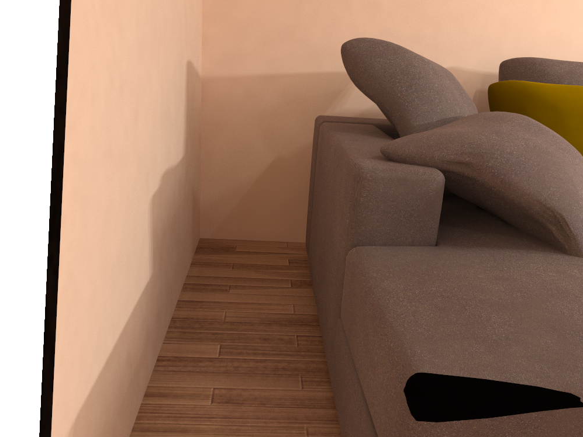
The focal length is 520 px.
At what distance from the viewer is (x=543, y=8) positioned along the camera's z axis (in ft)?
8.75

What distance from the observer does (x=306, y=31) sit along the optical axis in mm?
2646

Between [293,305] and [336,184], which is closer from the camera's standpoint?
[336,184]

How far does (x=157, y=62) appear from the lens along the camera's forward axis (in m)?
1.58

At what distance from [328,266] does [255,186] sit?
119 cm

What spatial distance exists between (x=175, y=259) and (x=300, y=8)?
4.68 feet

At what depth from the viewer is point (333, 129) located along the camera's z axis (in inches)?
82.4

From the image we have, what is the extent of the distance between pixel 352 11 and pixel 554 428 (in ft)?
7.37

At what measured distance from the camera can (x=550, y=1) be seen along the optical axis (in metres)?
2.66

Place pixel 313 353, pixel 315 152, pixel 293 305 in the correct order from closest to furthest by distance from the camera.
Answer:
pixel 313 353
pixel 293 305
pixel 315 152

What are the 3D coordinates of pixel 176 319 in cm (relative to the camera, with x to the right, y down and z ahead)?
(-46, 40, 207)

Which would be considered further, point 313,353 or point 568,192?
point 313,353

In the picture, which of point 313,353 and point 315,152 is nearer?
point 313,353

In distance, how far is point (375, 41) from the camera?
6.35ft

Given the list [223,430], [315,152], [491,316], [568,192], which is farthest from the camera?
[315,152]

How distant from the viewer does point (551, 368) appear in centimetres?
90

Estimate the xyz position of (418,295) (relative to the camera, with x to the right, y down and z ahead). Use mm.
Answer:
(277, 169, 1132)

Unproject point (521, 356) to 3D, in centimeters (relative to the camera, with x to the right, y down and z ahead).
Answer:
(41, 25, 92)

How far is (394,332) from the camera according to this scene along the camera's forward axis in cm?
100

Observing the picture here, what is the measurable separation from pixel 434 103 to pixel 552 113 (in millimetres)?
608

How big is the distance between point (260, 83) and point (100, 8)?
1735mm

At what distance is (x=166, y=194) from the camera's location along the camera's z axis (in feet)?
6.01

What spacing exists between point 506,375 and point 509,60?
2.10 m
